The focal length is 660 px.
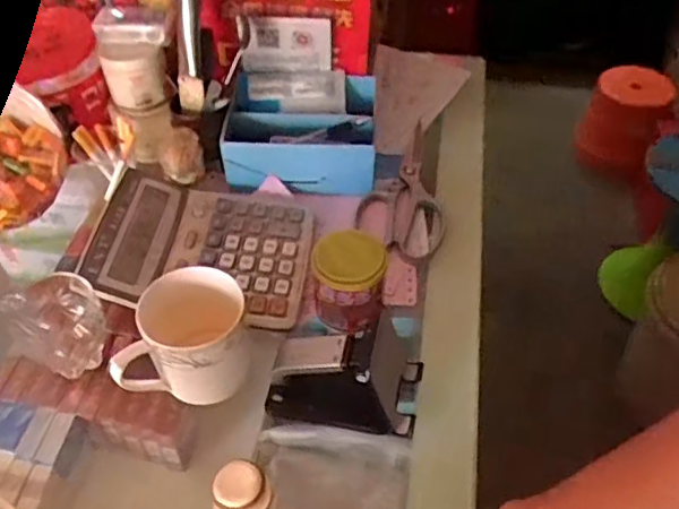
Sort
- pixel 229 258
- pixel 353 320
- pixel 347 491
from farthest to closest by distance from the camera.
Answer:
pixel 347 491
pixel 229 258
pixel 353 320

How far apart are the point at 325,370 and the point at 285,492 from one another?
0.240m

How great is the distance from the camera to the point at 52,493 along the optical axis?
69.4 centimetres

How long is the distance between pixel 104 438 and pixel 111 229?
25.7 cm

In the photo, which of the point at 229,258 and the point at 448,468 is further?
the point at 229,258

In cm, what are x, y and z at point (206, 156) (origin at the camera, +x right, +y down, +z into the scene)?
(-14.2, -10.4, 70.7)

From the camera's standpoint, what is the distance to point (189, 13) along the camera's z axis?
0.633 meters

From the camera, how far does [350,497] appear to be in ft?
2.238

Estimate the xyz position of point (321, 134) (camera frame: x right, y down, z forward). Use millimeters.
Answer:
(-18, -125, 688)

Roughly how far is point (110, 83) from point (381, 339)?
0.398m

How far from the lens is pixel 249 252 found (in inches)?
24.74

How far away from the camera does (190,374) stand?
0.502 metres

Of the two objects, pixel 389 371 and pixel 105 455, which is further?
pixel 105 455

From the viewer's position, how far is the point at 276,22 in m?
0.677

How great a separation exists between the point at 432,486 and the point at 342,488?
146 millimetres

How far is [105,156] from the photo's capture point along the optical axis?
68.6cm

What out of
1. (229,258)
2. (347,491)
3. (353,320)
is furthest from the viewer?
(347,491)

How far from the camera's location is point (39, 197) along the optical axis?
0.648m

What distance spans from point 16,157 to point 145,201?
0.147 m

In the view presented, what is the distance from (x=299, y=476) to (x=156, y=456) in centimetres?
16.1

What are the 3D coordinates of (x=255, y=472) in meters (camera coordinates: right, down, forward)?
(-0.059, 0.154, 0.467)

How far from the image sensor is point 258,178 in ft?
2.238
